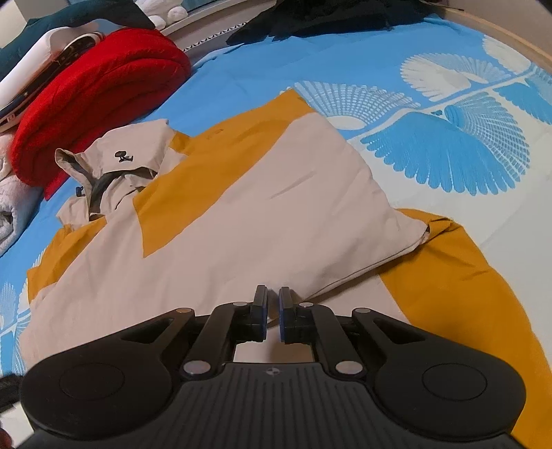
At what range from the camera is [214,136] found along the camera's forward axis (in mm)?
329

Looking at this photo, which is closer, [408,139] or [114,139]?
[408,139]

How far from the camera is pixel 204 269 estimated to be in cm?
22.1

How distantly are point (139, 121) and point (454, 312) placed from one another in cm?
70.5

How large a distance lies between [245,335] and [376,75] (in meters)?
0.44

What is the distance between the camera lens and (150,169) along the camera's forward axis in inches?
13.00

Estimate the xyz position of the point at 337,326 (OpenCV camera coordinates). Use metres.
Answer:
(0.021, 0.031, 0.081)

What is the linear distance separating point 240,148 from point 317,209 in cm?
12.1

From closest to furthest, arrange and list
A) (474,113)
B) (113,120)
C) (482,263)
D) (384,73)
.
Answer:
(482,263), (474,113), (384,73), (113,120)

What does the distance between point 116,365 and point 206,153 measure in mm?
277

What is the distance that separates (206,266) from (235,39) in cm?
78.7

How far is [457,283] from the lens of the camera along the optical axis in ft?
0.53

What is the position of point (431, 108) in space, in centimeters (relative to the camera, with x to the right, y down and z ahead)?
(21.8, -17.2, 28.2)

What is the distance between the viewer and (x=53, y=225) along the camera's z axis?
1.476 ft

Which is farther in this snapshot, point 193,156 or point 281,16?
point 281,16

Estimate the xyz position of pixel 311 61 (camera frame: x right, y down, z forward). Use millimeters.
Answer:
(75, -351, 443)

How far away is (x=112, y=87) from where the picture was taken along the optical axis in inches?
17.83

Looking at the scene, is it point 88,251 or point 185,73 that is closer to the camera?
point 88,251

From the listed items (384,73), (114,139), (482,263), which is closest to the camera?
(482,263)

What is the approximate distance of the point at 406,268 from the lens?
0.602 ft

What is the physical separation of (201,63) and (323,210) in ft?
2.31

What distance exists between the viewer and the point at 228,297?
0.19 meters

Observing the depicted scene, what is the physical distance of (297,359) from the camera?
0.545ft
